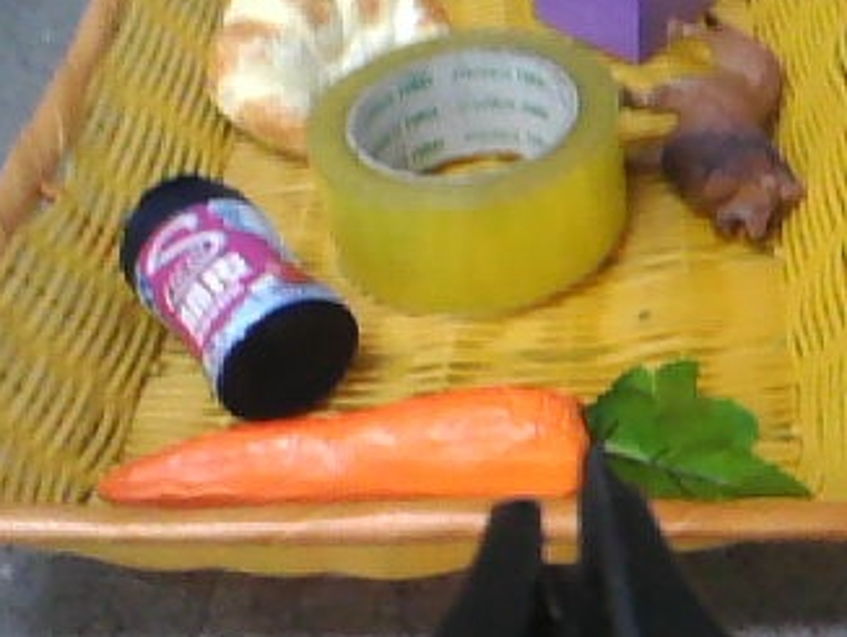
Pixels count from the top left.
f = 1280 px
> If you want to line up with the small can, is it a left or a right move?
left
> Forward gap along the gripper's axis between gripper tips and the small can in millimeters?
247 mm
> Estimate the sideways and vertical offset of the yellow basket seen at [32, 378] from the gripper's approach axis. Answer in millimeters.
157 mm left; 100 mm down
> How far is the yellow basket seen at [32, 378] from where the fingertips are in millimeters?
306 mm
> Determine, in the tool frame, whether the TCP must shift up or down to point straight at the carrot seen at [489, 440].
down
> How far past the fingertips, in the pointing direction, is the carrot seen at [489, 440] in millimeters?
210 mm
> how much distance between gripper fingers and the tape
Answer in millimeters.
389 mm
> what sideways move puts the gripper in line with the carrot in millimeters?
21 mm left
